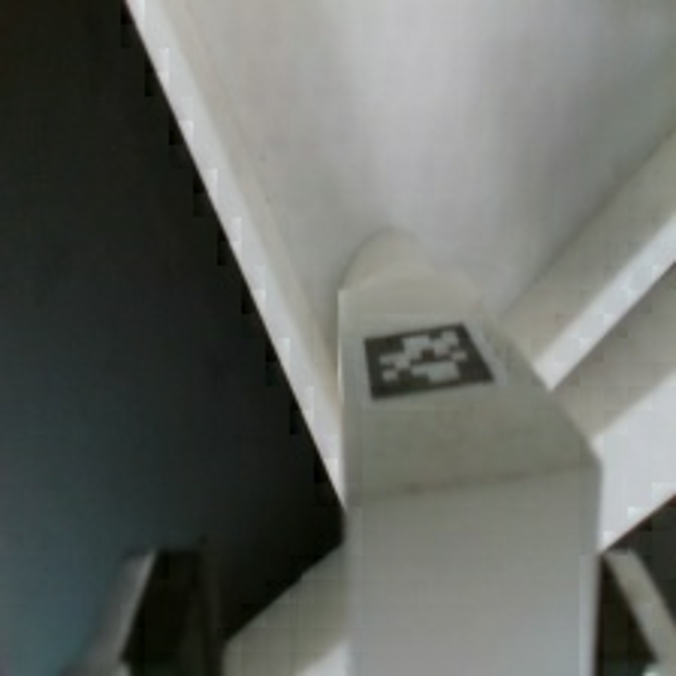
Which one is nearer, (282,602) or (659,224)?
(659,224)

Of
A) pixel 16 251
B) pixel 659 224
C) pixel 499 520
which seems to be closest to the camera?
pixel 499 520

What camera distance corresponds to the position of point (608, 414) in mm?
132

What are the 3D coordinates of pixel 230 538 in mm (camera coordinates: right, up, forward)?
(-39, -41, 167)

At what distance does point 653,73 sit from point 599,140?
1.9 cm

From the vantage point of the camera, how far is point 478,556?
6.6cm

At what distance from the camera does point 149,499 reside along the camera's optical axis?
16.4cm

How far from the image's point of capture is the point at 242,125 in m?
0.142

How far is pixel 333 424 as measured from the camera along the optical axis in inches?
5.10

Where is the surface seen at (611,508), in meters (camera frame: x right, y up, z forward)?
(0.076, -0.028, 0.136)

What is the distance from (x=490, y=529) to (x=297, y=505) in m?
0.108

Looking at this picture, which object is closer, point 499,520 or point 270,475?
point 499,520

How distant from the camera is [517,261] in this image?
0.496 ft

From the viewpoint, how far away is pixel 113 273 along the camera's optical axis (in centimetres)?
15.1

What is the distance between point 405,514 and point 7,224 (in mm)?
143

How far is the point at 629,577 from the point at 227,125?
0.109m

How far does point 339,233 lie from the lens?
0.148 metres

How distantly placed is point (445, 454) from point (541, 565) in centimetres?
1.6

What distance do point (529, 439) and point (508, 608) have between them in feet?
0.045

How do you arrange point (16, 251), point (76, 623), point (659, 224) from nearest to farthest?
point (659, 224) → point (16, 251) → point (76, 623)

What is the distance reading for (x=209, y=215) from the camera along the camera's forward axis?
14.8cm

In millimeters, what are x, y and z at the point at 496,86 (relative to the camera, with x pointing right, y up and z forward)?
(46, 41, 143)

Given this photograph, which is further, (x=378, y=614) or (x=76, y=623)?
(x=76, y=623)
